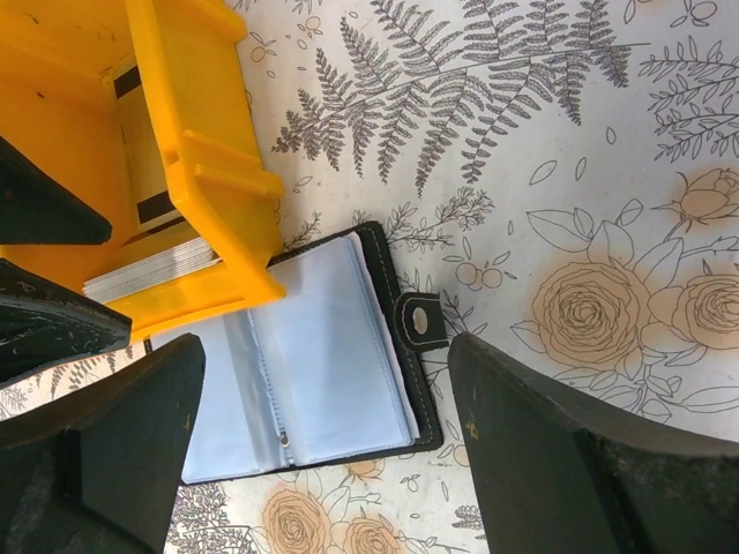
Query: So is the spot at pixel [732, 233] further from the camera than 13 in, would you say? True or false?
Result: false
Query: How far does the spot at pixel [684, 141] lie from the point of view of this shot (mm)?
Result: 185 mm
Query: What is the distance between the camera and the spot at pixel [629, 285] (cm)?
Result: 19.1 cm
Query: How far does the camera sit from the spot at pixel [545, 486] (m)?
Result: 0.086 m
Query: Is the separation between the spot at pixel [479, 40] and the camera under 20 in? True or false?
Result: true
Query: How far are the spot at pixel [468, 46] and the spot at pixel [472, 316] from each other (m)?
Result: 0.114 m
